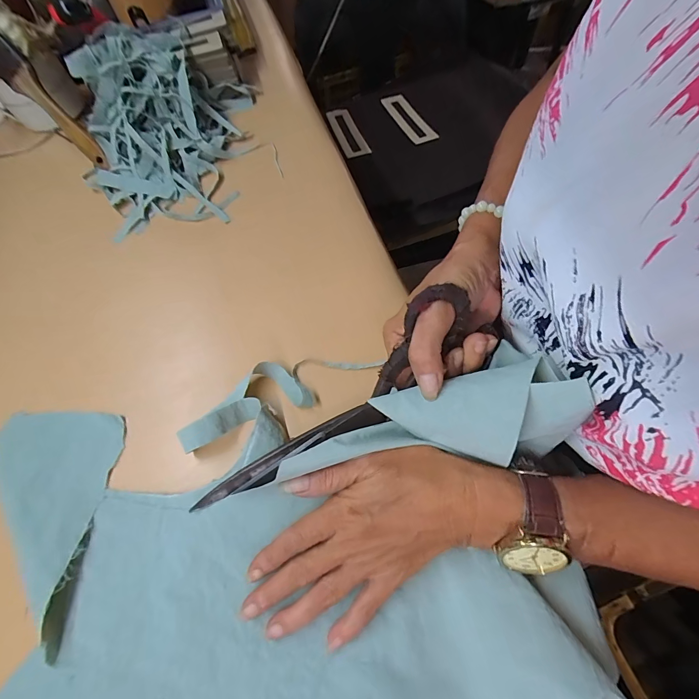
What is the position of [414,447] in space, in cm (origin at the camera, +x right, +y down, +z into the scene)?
(4.0, 5.9, 21.6)

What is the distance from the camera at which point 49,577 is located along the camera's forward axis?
22.4 cm

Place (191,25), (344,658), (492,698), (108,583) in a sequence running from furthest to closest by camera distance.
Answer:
(191,25) > (108,583) > (344,658) > (492,698)

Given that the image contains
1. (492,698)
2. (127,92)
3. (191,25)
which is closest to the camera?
(492,698)

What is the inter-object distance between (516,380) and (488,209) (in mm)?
127

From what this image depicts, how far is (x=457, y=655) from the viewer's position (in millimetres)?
201

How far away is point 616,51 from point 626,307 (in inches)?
4.16

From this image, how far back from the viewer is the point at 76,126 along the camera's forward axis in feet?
1.262

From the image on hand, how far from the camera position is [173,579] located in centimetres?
23.1

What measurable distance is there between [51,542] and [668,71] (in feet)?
1.332

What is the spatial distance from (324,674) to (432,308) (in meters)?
0.223

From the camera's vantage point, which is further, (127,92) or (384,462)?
(127,92)

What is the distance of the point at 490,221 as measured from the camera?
250 mm

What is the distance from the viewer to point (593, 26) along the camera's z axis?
0.154 metres

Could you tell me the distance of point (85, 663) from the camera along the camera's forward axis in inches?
8.45

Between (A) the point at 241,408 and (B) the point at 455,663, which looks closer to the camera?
(B) the point at 455,663

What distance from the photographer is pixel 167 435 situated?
0.278m

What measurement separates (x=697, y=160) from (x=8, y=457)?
414 mm

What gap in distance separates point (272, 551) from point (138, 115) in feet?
1.487

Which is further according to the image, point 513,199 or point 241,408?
point 241,408

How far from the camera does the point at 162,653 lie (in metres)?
0.215

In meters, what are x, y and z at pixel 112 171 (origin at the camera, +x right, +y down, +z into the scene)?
(-0.260, -0.196, 0.392)

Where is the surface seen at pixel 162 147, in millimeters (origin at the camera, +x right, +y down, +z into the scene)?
(-202, -218, 385)
